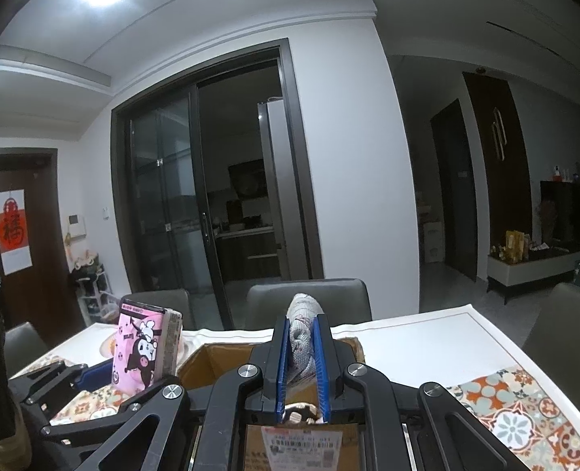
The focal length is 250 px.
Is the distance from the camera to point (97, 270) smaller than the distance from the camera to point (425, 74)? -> yep
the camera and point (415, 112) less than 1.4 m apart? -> nope
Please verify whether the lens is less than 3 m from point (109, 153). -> yep
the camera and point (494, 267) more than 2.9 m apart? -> nope
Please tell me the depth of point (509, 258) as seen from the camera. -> 1.60 m
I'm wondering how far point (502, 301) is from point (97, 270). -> 3.65 m
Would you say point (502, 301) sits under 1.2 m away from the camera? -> nope
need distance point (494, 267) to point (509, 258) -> 0.19 m
